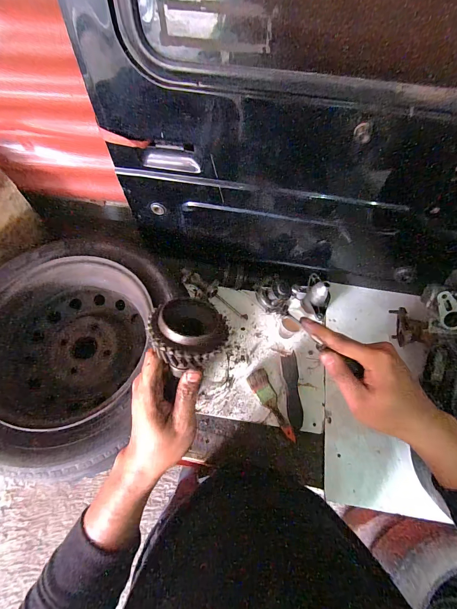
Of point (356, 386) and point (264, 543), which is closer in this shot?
point (356, 386)

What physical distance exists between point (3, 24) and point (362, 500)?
44.23 inches

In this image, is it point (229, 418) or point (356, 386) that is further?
point (229, 418)

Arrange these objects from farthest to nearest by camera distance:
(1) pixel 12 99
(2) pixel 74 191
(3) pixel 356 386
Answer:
(2) pixel 74 191 > (1) pixel 12 99 > (3) pixel 356 386

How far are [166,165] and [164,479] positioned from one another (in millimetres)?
1195

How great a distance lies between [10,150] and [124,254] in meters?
0.363

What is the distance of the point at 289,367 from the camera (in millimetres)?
769

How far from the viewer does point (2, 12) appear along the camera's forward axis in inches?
18.99

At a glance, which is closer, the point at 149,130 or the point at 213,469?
the point at 149,130

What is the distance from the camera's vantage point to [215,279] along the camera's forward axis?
842 mm

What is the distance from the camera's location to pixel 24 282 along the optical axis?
69.9cm

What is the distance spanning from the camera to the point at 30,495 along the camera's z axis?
3.895 feet

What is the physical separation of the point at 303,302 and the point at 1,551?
4.648 feet

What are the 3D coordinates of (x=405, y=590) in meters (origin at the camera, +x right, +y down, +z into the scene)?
(0.433, 0.700, 0.732)

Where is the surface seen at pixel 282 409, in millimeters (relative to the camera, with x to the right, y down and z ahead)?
(132, 257, 734)

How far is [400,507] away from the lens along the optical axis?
0.652 m

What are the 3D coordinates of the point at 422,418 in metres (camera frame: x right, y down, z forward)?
(0.191, 0.112, 0.295)

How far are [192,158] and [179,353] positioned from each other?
0.481m

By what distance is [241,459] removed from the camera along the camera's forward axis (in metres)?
0.705

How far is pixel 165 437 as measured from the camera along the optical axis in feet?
0.927

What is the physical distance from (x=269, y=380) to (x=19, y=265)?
0.664 meters

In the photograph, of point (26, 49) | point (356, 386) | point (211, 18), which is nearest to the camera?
point (356, 386)

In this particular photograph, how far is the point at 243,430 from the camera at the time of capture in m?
0.725
